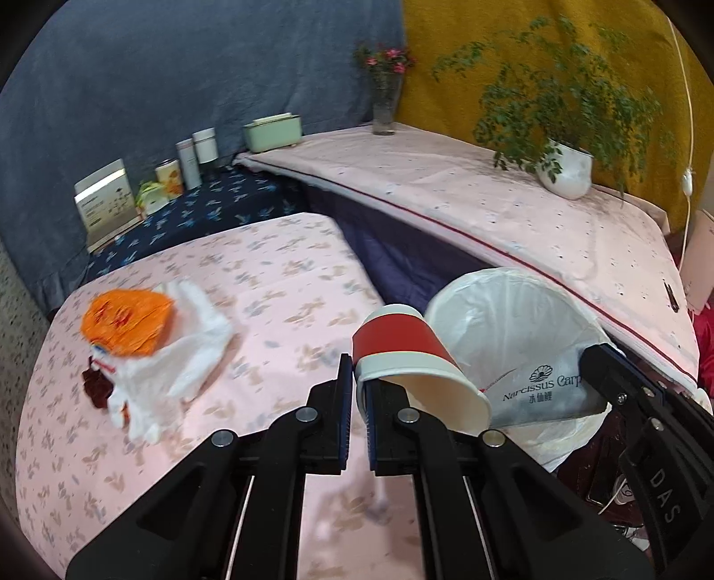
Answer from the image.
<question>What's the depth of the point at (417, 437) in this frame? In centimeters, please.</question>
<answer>6.8 centimeters from the camera.</answer>
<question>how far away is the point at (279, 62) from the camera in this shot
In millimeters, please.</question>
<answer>Roughly 747 millimeters.</answer>
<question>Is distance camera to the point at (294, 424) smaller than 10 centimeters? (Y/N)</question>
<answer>Y.</answer>
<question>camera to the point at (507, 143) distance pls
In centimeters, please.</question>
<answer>Looks like 52.1 centimeters.</answer>
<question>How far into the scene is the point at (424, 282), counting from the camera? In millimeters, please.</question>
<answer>738 millimeters, roughly.</answer>
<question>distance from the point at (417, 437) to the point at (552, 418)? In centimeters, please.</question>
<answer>Roughly 10.1 centimeters.</answer>
